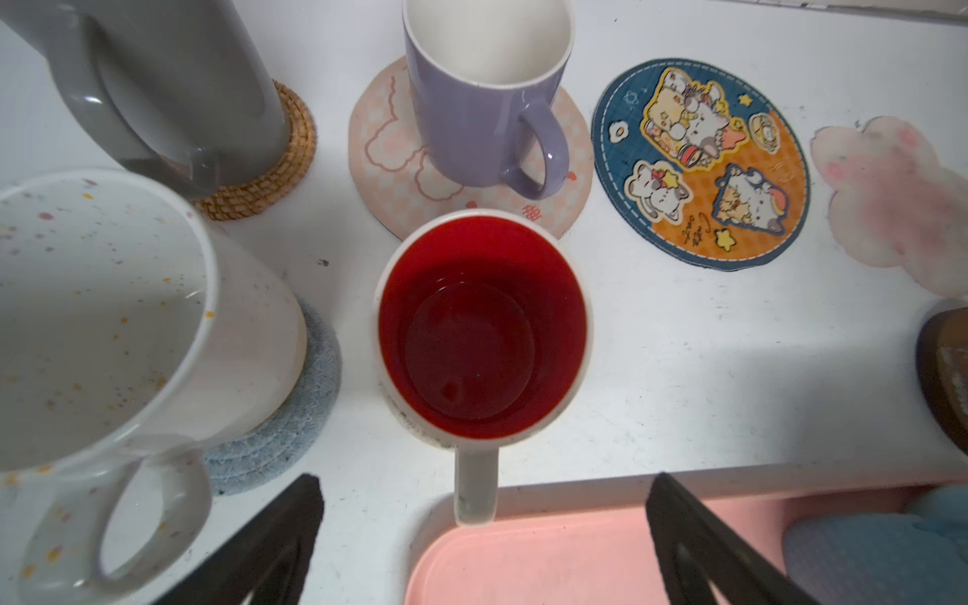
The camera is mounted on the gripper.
Operator: Is the pink tray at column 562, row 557 to your left, gripper-wise? Answer yes or no.
Robot: no
Operator: i need the depth for the speckled white mug at column 153, row 330
[inches] Just the number.
Robot: 6.9
Operator: Is the blue cartoon coaster at column 701, row 167 positioned to the left or right of the gripper in this frame?
Robot: right
Operator: Say the depth of the blue cartoon coaster at column 701, row 167. [inches] Just the number.
Robot: 10.5
Operator: right shift needed to reach the speckled white mug at column 153, row 330? Answer yes or no.
Robot: no
